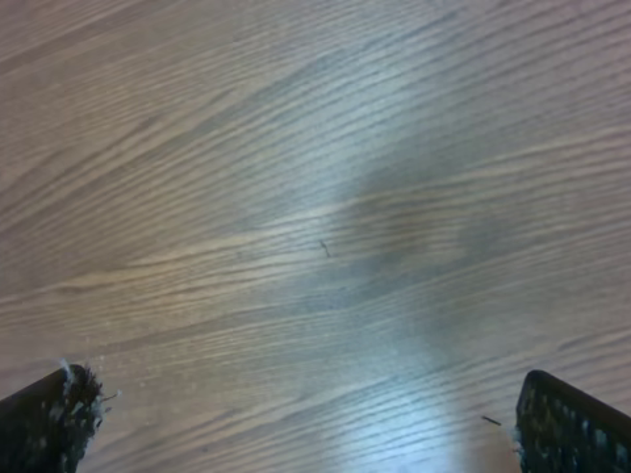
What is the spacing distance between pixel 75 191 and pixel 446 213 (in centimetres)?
33.8

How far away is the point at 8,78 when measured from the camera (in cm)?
39.0

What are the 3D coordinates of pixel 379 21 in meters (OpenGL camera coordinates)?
(0.051, 0.172, -0.338)

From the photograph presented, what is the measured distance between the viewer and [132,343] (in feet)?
1.362

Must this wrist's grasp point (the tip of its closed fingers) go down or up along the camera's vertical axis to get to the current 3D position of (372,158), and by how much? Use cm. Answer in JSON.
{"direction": "up", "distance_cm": 9.9}

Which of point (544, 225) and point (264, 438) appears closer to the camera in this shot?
point (544, 225)

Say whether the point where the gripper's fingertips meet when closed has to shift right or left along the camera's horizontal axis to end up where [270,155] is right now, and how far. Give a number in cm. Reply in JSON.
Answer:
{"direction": "left", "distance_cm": 3.8}

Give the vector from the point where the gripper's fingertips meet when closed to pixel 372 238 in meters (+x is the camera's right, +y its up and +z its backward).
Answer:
(0.050, 0.033, -0.271)

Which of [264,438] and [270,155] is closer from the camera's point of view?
[270,155]

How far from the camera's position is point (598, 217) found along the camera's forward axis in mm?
338

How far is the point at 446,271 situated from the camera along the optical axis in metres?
0.362

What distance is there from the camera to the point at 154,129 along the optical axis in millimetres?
378

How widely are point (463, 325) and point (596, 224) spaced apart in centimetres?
13.3

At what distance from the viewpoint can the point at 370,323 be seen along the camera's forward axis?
14.90 inches

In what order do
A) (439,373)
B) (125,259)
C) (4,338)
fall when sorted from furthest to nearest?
(4,338), (125,259), (439,373)

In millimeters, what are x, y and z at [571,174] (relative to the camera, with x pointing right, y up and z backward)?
(202, 49, -336)

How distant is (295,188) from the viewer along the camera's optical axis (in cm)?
36.9

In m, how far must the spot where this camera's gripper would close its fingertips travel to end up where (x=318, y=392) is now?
0.320

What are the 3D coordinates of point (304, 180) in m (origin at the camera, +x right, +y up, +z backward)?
(-0.010, 0.048, -0.367)

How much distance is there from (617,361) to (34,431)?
0.417 metres

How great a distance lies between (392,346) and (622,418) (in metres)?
0.315

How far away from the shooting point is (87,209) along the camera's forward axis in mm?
399

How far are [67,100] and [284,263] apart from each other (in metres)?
0.248

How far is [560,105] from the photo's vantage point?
330 mm

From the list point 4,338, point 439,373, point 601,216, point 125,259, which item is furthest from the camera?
point 4,338

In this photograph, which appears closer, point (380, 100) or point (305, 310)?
point (380, 100)

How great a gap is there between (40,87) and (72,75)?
1.40 inches
